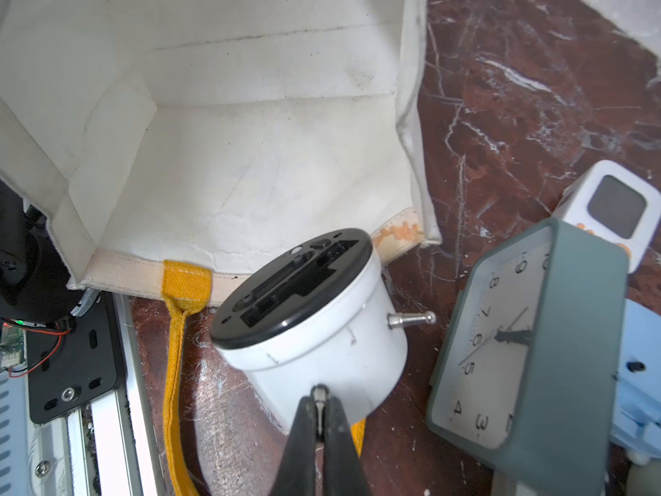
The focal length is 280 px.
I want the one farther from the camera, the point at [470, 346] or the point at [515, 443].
The point at [470, 346].
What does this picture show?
A robot's gripper is at a white cylindrical container with a black top, beside an open cream-colored bag and a grey-green clock on a reddish-brown marbled surface.
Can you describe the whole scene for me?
An open, cream-lined bag with a yellow strap lies on a dark red marbled surface, with a white cylinder with a black slotted top in front of it. To the right are a grey-green analog clock, a small white device with a dark screen and a light blue object. Part of a metal frame with a black plate and some wires is visible on the left.
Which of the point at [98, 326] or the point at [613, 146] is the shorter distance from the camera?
The point at [98, 326].
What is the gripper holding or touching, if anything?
A metal knob on the white cylinder
